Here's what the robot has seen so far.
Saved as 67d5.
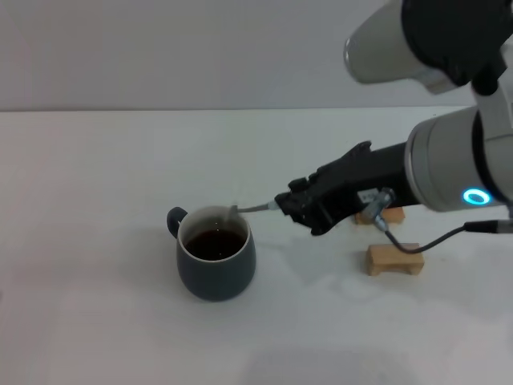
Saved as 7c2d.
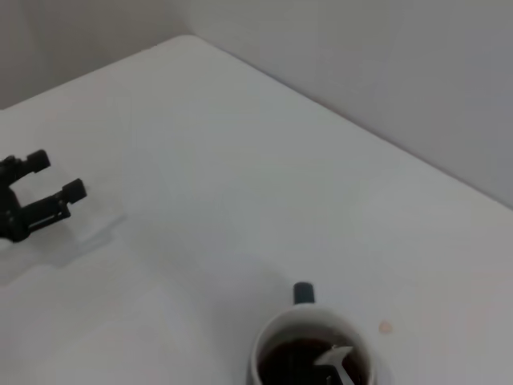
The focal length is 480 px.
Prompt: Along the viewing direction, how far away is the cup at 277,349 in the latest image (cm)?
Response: Approximately 35.6 centimetres.

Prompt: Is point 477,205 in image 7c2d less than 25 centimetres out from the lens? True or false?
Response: False

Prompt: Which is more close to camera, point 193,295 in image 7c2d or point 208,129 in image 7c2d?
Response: Point 193,295 in image 7c2d is closer to the camera.

